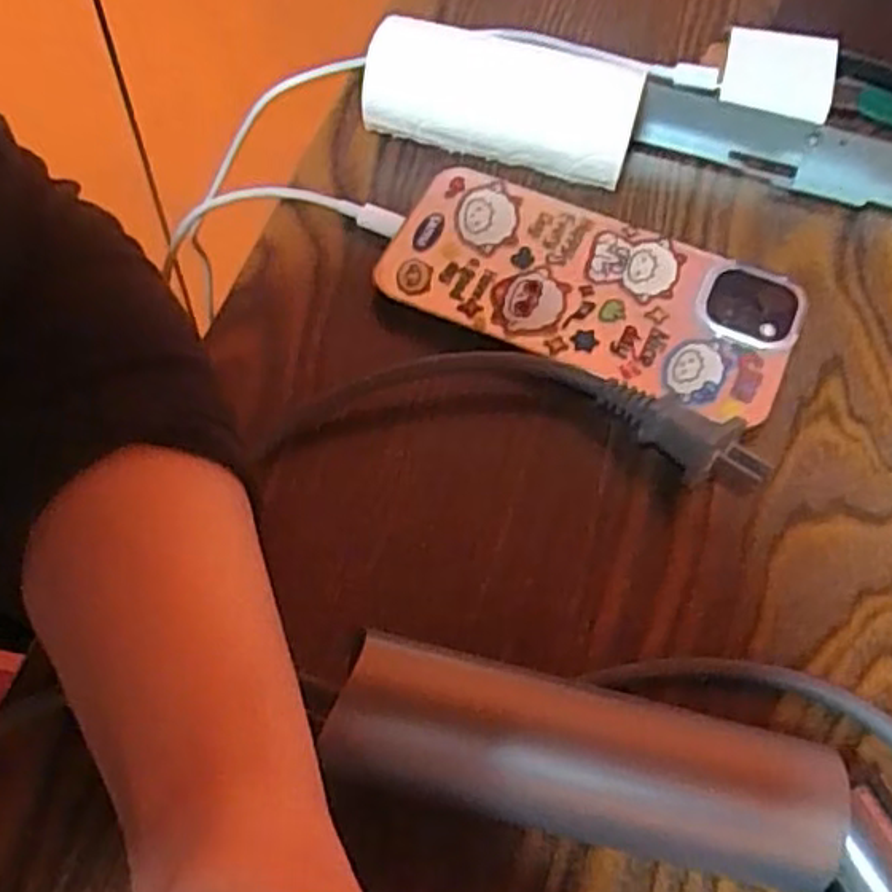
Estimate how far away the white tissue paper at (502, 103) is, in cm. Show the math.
Edge pixels: (363, 66), (633, 132)
Actual size ≈ 10.2 cm
Size in the image = √((633 − 363)² + (132 − 66)²) = 278 px
Focal length ≈ 900 px
Distance from the camera = focal length × actual size ÷ size in the image = 900 × 10.2 ÷ 278 = 33.0 cm
